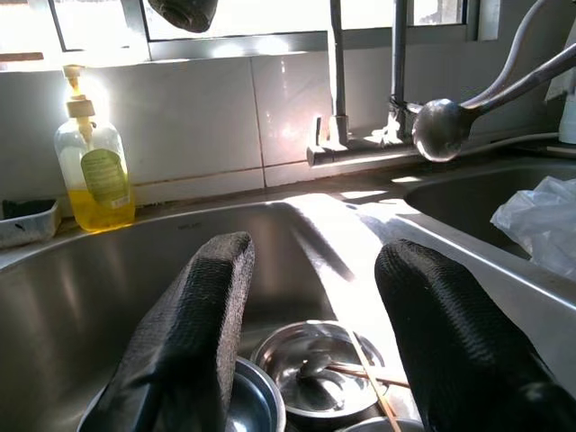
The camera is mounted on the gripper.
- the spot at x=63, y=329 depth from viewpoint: 38.5 cm
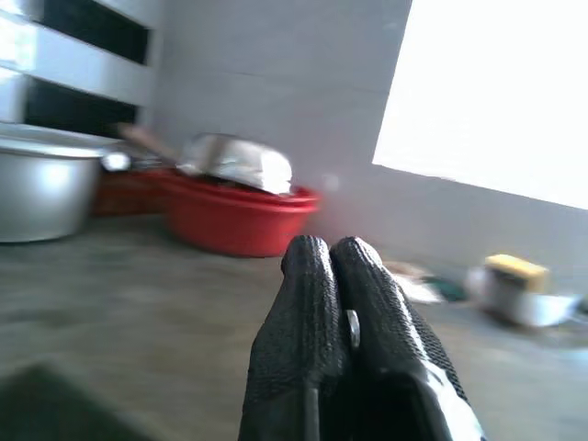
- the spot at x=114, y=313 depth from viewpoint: 32.6 cm
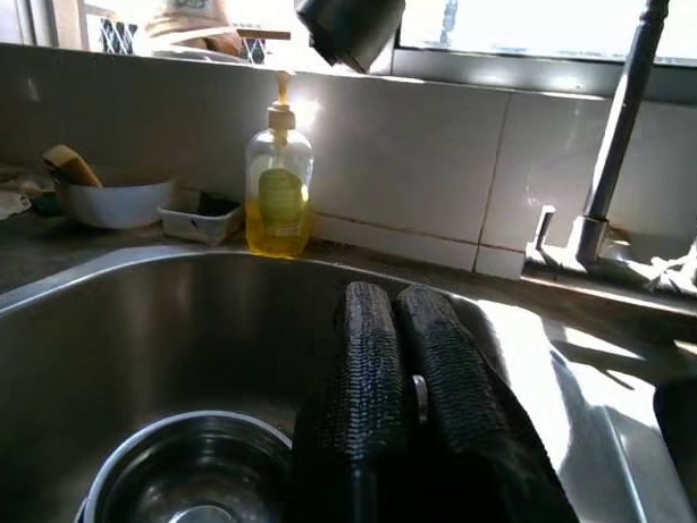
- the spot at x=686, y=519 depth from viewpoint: 22.5 cm
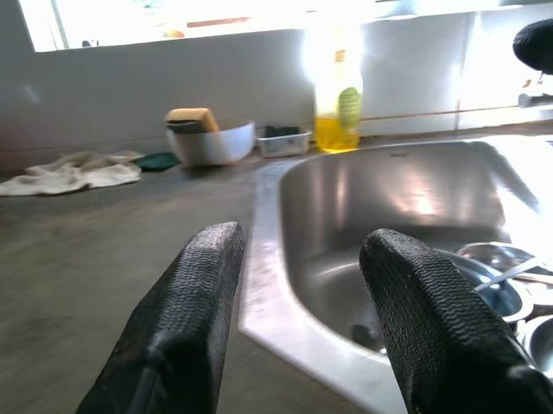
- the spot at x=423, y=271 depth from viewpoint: 7.1 cm
